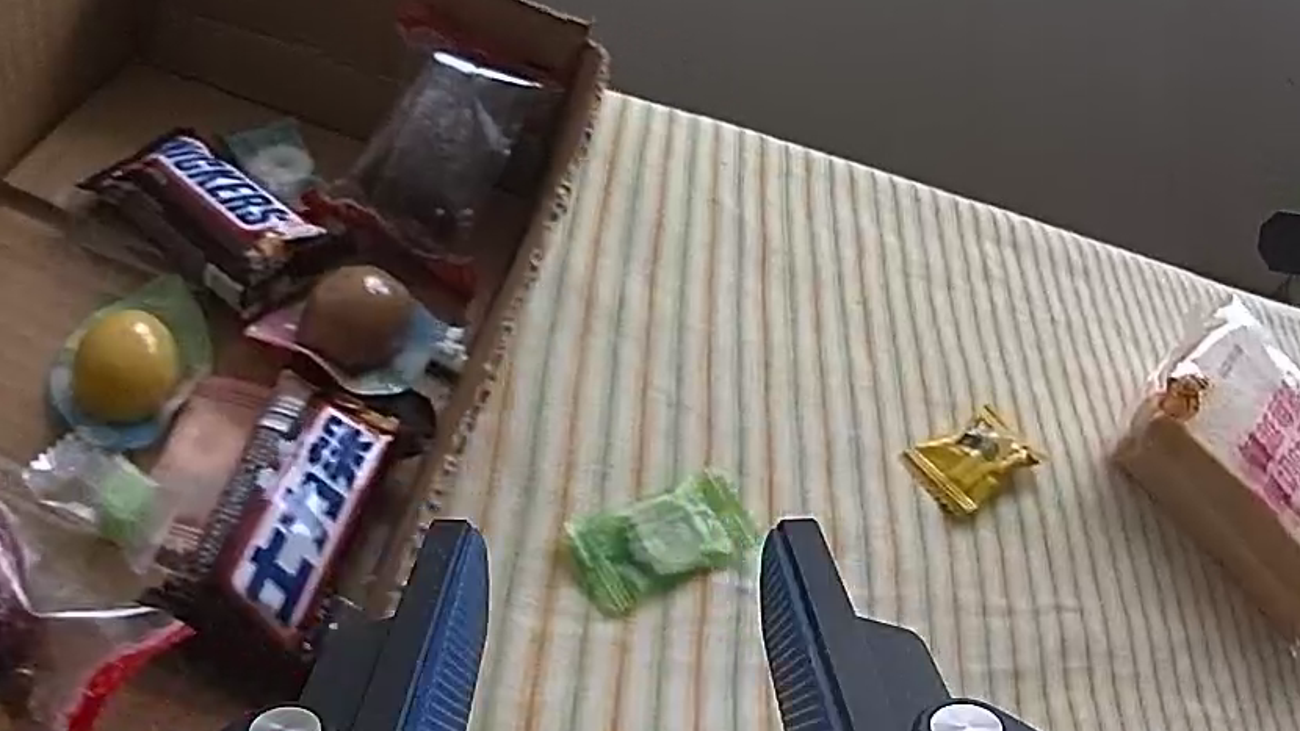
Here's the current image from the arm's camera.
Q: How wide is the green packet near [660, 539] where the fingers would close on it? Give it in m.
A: 0.023 meters
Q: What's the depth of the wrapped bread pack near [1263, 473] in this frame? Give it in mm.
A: 268 millimeters
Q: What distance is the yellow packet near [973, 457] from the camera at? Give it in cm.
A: 27.1 centimeters
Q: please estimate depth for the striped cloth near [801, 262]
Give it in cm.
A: 32.1 centimeters
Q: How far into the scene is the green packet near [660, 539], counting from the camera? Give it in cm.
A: 22.5 centimeters
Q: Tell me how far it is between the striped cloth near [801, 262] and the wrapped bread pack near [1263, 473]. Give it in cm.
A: 17.8 centimeters
